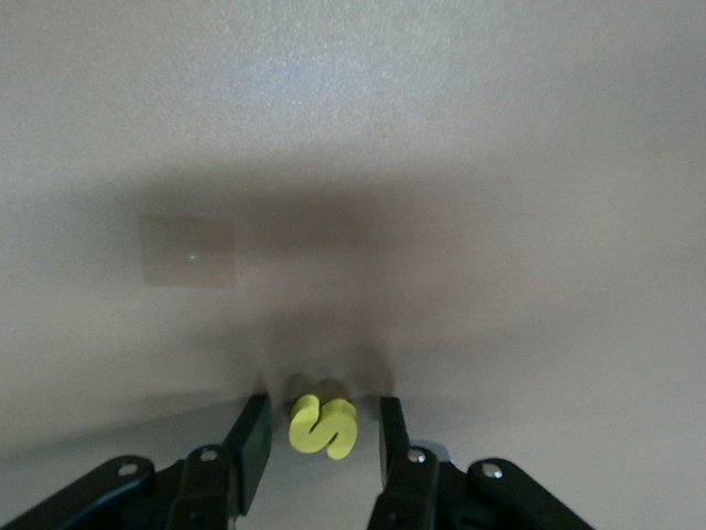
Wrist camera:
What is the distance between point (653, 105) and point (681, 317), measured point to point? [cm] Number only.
7.7

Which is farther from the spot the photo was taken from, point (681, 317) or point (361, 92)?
point (681, 317)

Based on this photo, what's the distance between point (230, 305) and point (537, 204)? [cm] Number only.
10.8

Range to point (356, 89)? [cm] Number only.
12.7

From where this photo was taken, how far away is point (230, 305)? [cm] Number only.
14.3

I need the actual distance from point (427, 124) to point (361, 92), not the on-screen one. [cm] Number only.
2.2

